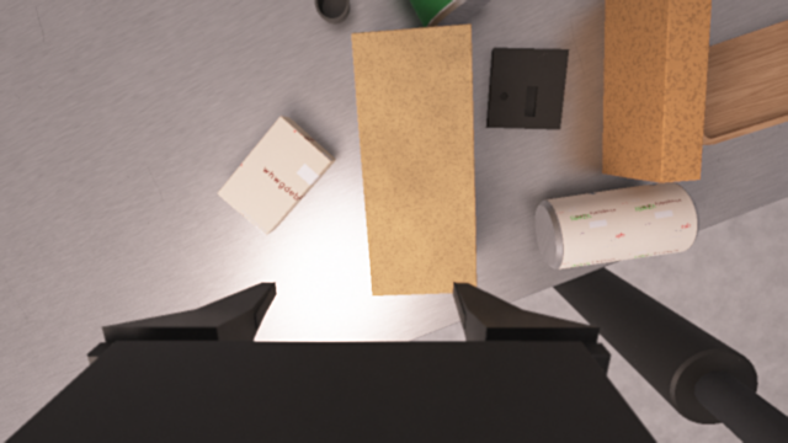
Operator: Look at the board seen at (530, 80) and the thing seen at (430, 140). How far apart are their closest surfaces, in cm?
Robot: 2.6
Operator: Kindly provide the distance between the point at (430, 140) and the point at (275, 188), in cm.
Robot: 16.1
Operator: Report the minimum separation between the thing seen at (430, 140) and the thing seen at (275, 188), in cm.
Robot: 3.5
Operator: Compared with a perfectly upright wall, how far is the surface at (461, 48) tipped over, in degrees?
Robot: 90
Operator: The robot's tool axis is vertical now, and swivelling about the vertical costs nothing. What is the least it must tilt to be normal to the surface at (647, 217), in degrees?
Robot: 21
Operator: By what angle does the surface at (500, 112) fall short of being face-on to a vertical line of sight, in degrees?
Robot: 0
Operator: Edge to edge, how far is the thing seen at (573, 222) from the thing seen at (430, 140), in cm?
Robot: 7.1
